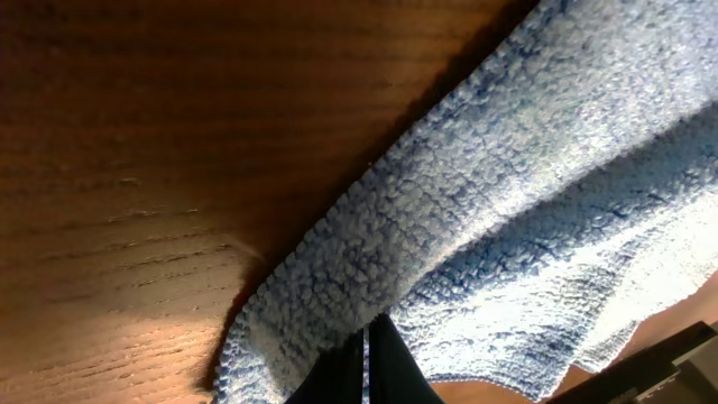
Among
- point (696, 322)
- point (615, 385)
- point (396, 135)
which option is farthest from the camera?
point (696, 322)

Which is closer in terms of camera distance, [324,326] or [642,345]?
[324,326]

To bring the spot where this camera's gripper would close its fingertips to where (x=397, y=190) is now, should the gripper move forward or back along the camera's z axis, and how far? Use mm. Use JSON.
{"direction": "back", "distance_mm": 22}

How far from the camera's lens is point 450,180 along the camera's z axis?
0.08m

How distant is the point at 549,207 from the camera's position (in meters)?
0.10

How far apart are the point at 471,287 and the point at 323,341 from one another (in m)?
0.04

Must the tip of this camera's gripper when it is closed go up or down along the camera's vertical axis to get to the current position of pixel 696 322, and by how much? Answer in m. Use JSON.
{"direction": "down", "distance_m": 0.116}

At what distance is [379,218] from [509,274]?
4.9 cm

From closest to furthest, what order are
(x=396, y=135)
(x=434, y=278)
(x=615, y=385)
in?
1. (x=396, y=135)
2. (x=434, y=278)
3. (x=615, y=385)

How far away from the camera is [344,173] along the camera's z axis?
0.07 m

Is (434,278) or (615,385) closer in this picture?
(434,278)

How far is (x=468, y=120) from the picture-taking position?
0.07 m

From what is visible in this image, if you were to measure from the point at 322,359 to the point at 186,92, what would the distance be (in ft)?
0.17

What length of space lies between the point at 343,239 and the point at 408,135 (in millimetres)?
25

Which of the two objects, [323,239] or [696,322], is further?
[696,322]

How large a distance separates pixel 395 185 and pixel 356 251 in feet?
0.05

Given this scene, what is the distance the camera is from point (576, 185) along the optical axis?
0.10 meters

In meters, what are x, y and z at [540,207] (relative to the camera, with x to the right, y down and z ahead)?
(0.050, 0.001, 0.102)

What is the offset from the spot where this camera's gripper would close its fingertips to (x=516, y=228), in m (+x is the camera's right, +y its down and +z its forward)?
(0.044, -0.027, 0.006)

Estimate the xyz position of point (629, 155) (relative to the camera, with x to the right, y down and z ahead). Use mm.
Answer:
(80, -14, 107)

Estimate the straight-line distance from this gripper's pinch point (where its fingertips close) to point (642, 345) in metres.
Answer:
0.42

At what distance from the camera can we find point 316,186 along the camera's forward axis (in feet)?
0.22

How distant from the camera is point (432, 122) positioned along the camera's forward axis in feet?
0.22

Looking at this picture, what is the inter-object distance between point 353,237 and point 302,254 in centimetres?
1.1

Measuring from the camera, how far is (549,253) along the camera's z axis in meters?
0.10

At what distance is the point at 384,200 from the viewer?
73 mm

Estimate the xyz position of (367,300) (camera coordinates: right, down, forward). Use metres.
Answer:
(0.001, 0.022, 0.083)
